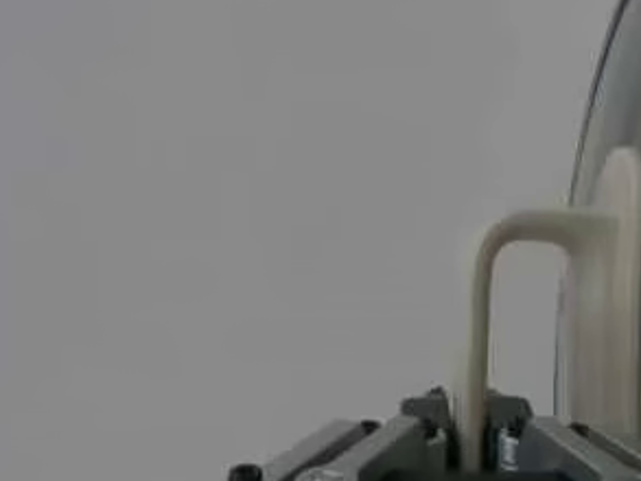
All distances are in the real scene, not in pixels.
The direct distance between the spot at (x=545, y=169) and the spot at (x=215, y=318) works out to 27.2 centimetres.
The distance of the spot at (x=418, y=270) from the spot at (x=362, y=357) is about 7.7 centimetres.
The distance of the spot at (x=222, y=453) from the spot at (x=563, y=9) is about 42.0 centimetres.
The distance between the camera and the spot at (x=545, y=169) comes out to 52.8 centimetres.
Relative to the camera, the spot at (x=528, y=280) sits at a depth of 52.8 centimetres.
